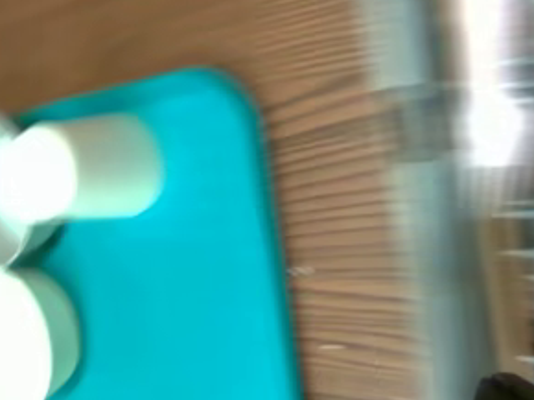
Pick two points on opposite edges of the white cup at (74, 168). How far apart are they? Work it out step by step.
Real size: about 6.2 cm
Edge pixels: (72, 120), (78, 218)
Size in the image = sqrt((78 - 72)^2 + (218 - 120)^2) = 98 px
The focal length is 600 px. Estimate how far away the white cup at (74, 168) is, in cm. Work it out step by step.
Depth = focal length * real size / size in the image = 600 * 6.2 / 98 = 38.0 cm
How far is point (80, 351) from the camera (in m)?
0.484
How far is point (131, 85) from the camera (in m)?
0.415
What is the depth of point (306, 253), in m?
0.366
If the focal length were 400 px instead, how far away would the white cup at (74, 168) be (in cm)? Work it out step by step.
Depth = focal length * real size / size in the image = 400 * 6.2 / 98 = 25.3 cm
